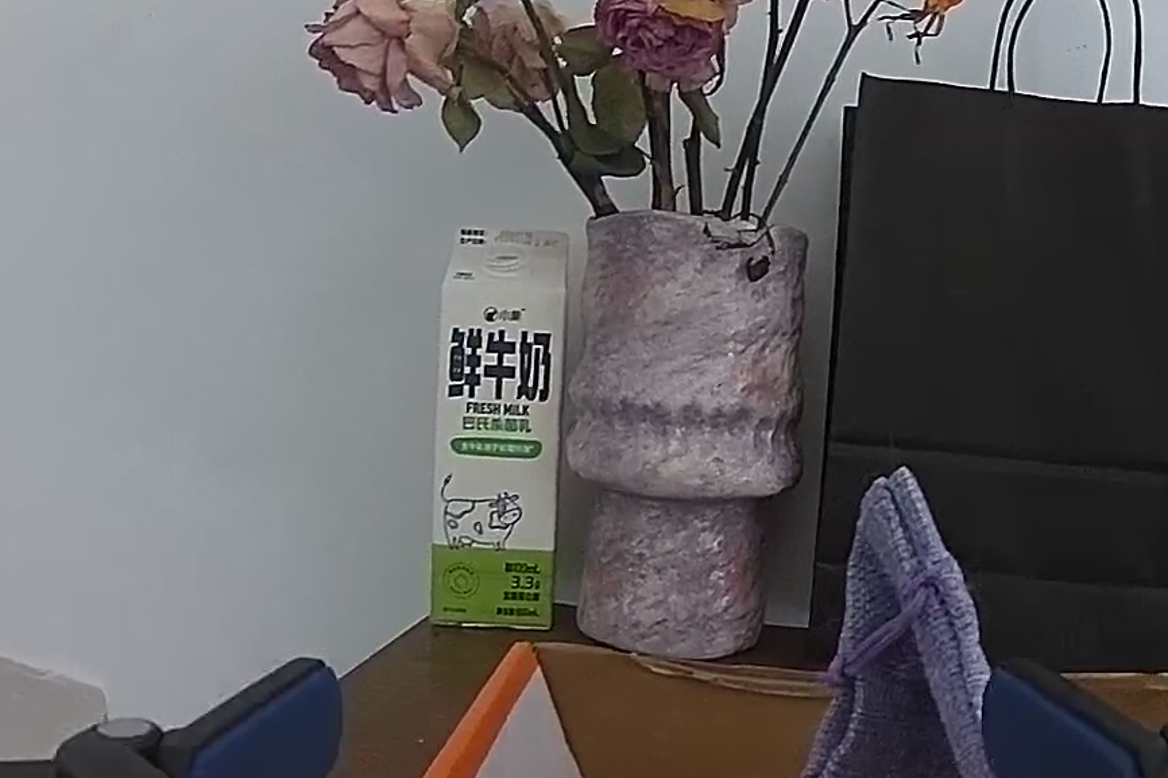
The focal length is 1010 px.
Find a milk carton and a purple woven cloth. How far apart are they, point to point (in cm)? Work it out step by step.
Milk carton: pixel (503, 298), depth ≈ 56.5 cm
Purple woven cloth: pixel (900, 730), depth ≈ 20.9 cm
Gap in the image plane ≈ 19.7 cm
Depth gap = 56.5 - 20.9 = 35.6 cm
Distance = √(gap in the image plane² + depth gap²) = √(19.7² + 35.6²) = 40.7 cm
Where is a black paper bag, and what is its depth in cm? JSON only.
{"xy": [1064, 286], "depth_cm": 50.2}
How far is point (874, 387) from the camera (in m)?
0.518
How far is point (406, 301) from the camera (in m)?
0.675
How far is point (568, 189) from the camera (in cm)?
64.9
